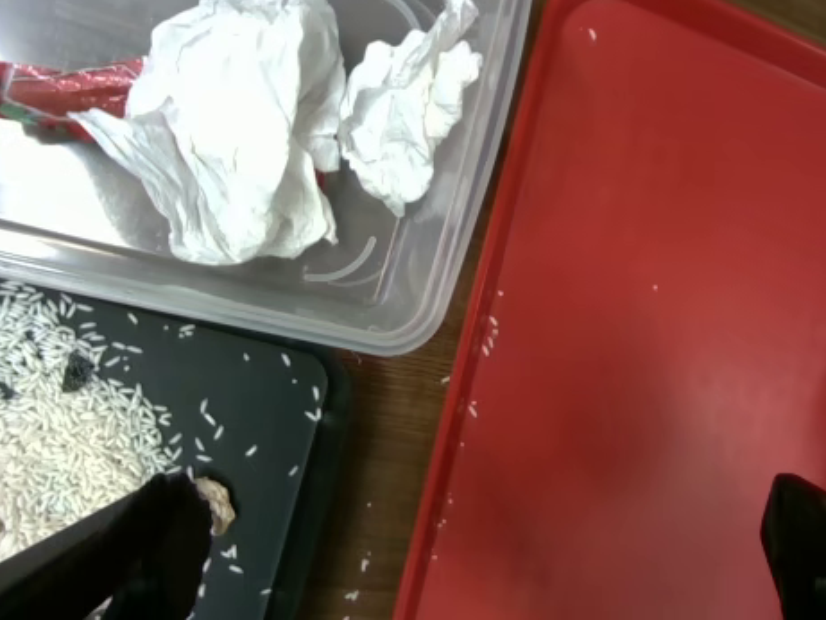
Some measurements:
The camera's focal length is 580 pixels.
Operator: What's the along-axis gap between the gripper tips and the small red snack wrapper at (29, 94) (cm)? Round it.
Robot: 17 cm
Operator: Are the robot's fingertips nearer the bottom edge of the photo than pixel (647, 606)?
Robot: No
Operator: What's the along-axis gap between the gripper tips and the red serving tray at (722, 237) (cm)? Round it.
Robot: 25 cm
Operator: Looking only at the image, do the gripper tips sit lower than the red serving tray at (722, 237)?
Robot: Yes
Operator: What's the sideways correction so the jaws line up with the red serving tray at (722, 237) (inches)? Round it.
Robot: 5 in right
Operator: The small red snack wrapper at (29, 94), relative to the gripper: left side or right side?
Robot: Left
